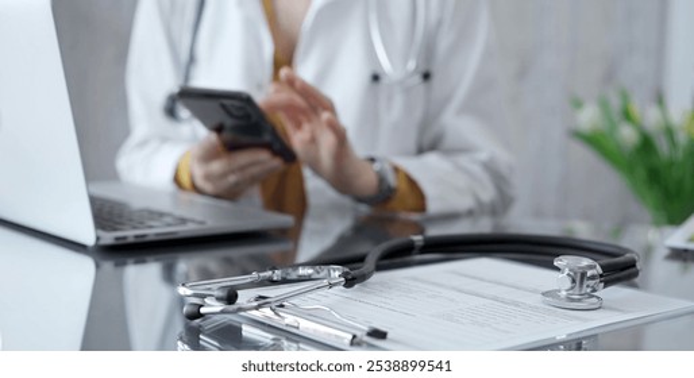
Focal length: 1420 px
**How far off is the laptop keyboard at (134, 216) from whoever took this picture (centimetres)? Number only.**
149.9

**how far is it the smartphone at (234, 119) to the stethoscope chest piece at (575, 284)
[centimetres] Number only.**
61.8

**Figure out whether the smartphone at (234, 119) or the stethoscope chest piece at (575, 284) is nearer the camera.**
stethoscope chest piece

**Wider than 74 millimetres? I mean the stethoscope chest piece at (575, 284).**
No

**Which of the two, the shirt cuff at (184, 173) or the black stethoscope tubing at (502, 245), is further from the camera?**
shirt cuff

